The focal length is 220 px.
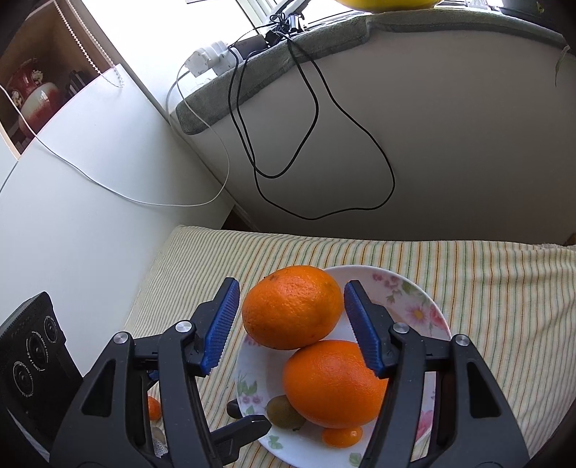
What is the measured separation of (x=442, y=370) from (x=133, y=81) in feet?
2.075

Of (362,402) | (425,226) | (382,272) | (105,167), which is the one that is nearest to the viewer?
(362,402)

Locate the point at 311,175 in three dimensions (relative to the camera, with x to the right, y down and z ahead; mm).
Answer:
(47, -114, 427)

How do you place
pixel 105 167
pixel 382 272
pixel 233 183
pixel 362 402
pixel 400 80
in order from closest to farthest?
pixel 362 402 → pixel 382 272 → pixel 400 80 → pixel 105 167 → pixel 233 183

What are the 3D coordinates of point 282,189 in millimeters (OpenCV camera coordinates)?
(-13, -100, 497)

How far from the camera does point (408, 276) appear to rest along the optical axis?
0.184m

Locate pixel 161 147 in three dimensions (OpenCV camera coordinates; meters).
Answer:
(-0.293, -0.196, 0.428)

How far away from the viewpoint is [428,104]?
22.1 cm

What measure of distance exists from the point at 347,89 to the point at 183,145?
1.334 ft

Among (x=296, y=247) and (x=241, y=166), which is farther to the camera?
(x=241, y=166)

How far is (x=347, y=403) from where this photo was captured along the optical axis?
0.097 meters

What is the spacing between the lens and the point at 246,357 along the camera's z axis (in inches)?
7.09

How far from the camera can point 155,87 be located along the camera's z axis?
37.1 cm

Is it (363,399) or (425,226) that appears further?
(425,226)

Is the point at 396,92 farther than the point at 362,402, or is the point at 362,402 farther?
the point at 396,92

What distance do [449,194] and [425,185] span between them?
0.170 ft

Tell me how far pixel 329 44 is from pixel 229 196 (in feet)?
1.582

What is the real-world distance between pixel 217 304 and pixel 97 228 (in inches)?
16.45

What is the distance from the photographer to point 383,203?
1.366ft

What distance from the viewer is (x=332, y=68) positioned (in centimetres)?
23.3

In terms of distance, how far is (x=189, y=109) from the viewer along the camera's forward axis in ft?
1.228

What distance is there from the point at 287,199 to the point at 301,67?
0.314m

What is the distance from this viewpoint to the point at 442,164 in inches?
11.35
